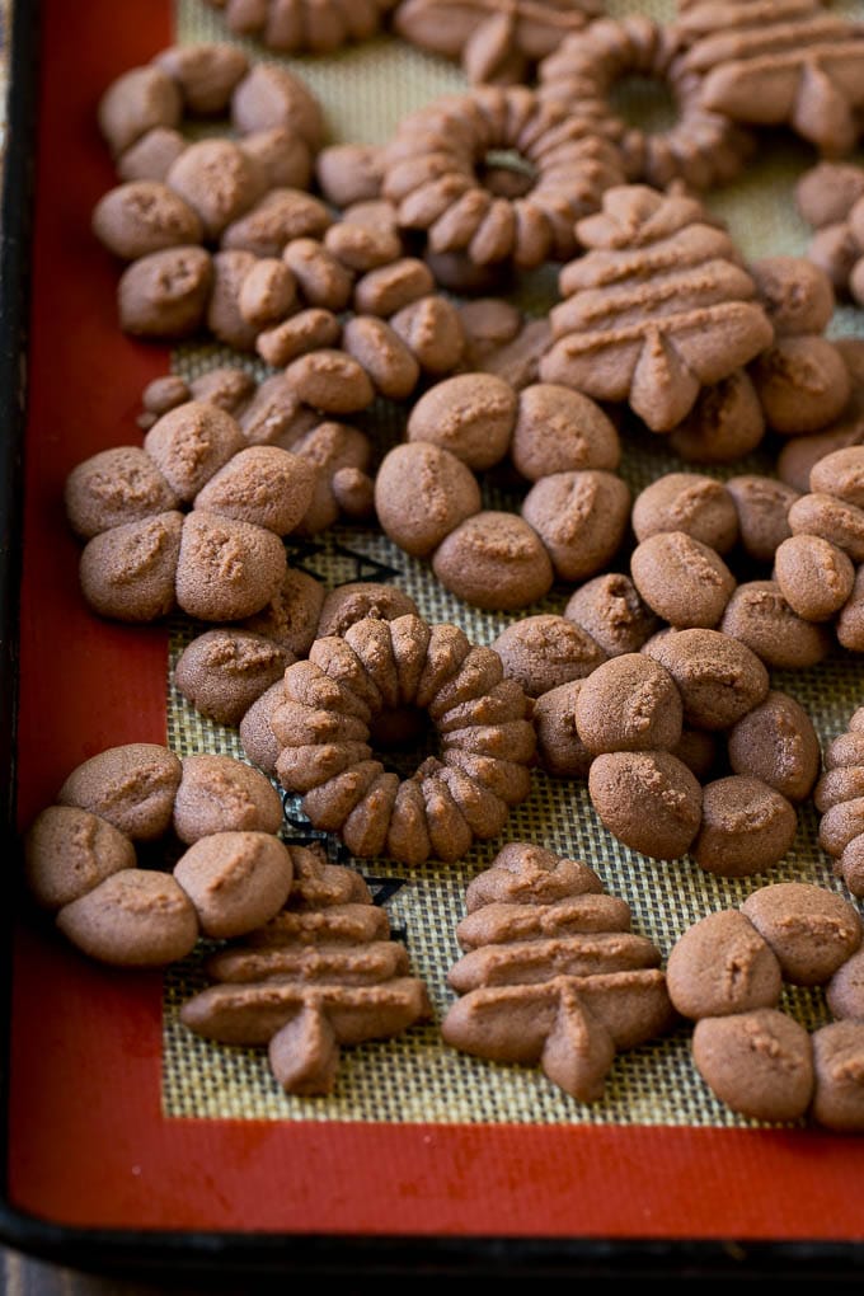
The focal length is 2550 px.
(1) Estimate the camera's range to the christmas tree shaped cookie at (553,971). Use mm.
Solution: 386
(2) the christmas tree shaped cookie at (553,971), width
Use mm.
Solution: 39
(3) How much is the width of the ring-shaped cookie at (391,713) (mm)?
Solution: 42
